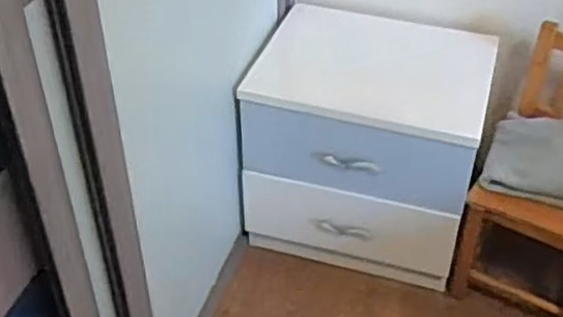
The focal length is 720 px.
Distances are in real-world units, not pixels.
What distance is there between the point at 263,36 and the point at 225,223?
0.44 m

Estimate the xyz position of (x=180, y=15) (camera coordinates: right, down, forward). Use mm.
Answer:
(-211, -301, 1511)

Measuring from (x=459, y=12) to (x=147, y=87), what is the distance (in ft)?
2.40

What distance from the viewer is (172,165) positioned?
5.171ft

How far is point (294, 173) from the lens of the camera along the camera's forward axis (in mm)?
1551

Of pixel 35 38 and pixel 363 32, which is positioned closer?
pixel 35 38

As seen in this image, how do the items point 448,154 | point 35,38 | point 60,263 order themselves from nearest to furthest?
point 35,38, point 60,263, point 448,154

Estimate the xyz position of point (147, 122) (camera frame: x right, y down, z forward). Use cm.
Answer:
(-28.3, -7.7, 153.0)

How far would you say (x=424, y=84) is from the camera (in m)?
1.70

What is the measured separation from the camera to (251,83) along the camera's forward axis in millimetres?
1694

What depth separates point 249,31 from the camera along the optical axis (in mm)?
1635

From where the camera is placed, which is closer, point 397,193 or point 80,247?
point 80,247

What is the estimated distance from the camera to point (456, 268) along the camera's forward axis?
163.4cm

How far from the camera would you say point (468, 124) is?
5.431ft

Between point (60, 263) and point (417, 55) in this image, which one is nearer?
point (60, 263)

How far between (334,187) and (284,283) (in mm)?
337

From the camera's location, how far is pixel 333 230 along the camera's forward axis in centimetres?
158.1

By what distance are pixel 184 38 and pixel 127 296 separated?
59.4cm

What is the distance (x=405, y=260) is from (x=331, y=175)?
25.5 cm

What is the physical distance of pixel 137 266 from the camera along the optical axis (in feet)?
3.85

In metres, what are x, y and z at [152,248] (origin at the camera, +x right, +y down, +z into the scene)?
(-0.279, 0.196, 1.577)

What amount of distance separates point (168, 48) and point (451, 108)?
67.2 centimetres

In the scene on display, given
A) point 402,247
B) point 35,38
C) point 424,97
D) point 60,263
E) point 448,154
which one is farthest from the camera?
point 424,97
